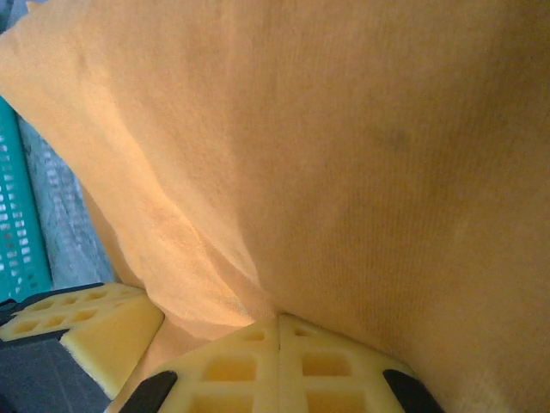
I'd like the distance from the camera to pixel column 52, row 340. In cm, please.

13.0 centimetres

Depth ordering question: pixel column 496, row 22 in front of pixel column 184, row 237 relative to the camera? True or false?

true

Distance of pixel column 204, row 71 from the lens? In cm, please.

7.9 centimetres

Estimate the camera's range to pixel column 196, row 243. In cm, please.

10.9 centimetres

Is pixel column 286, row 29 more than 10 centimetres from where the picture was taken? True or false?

false

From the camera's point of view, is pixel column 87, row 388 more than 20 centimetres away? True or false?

false

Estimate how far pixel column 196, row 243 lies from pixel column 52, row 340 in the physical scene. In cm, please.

7.6 centimetres

